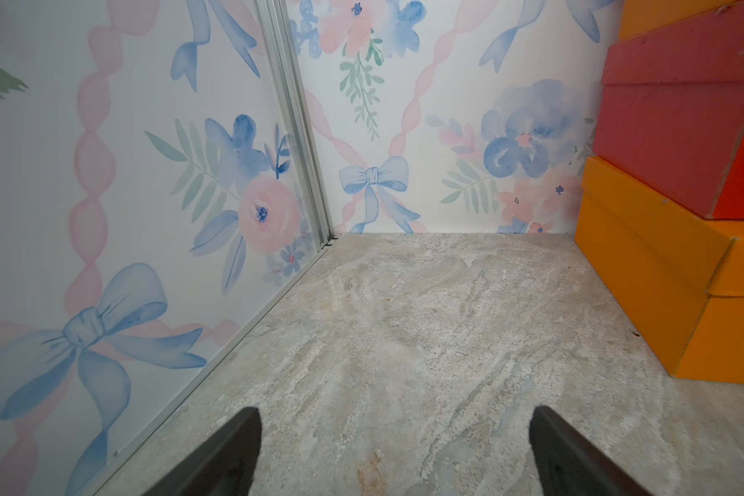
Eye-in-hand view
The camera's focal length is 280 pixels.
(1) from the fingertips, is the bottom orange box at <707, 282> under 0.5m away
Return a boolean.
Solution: True
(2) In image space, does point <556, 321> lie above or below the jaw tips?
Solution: Above
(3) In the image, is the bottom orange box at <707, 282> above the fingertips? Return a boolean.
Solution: True
